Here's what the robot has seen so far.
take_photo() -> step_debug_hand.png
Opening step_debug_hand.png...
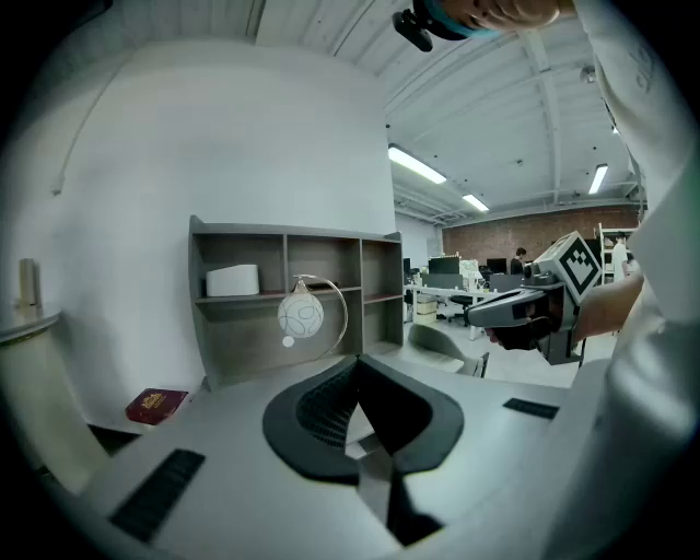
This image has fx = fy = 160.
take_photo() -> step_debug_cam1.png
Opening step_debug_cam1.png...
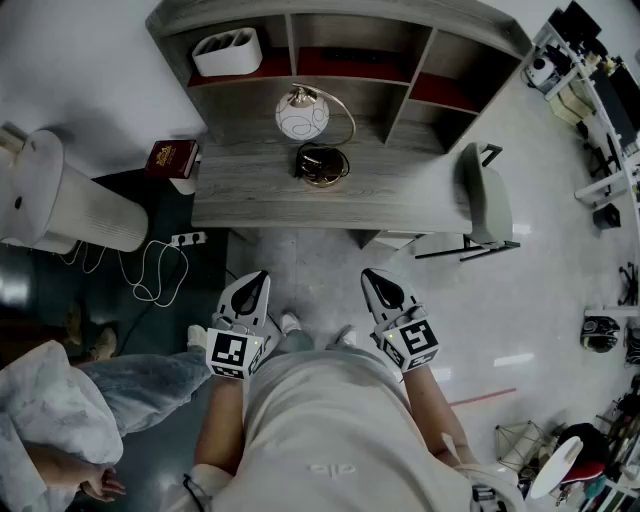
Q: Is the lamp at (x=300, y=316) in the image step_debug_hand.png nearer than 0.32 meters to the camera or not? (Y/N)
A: N
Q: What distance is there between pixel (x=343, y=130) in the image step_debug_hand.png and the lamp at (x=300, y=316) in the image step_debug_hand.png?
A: 1.02 meters
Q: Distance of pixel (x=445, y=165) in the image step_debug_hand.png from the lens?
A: 2.24 meters
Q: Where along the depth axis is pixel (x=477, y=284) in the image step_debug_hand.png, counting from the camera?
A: 2.05 meters
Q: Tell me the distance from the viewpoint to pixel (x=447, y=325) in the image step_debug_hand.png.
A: 2.58 meters
